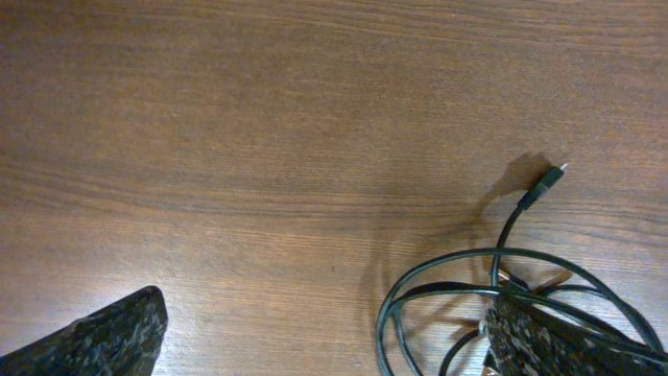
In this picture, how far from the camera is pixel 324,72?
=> 29.3 cm, roughly.
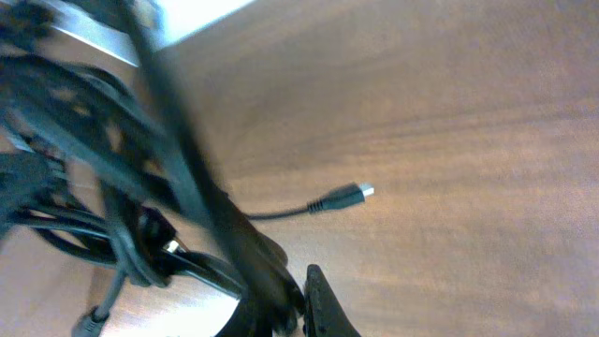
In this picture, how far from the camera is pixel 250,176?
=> 57.2 cm, roughly.
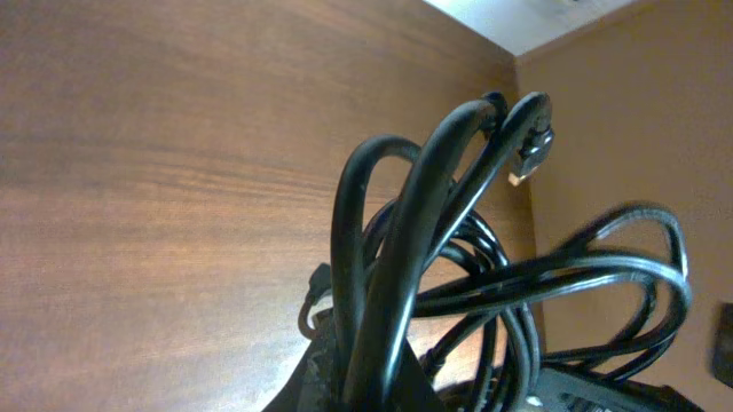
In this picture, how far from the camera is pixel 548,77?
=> 92.8 cm, roughly.
